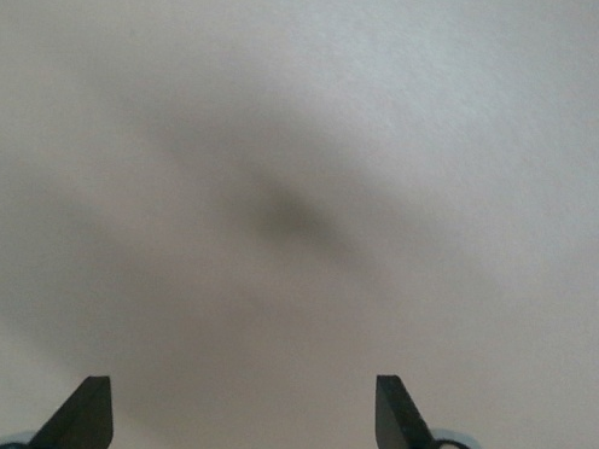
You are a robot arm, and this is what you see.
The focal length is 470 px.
Operator: Pixel <581, 151> is how far from the camera?
Robot: about 30.4 cm
Operator: Pixel <211, 426> is how far from the camera?
Robot: about 38.0 cm
Operator: Pixel <504, 383> is how far from the camera?
Robot: about 34.9 cm
Operator: Pixel <594, 246> is how far from the camera?
Robot: about 31.9 cm
Operator: Pixel <301, 168> is how far from the camera?
Robot: about 32.1 cm
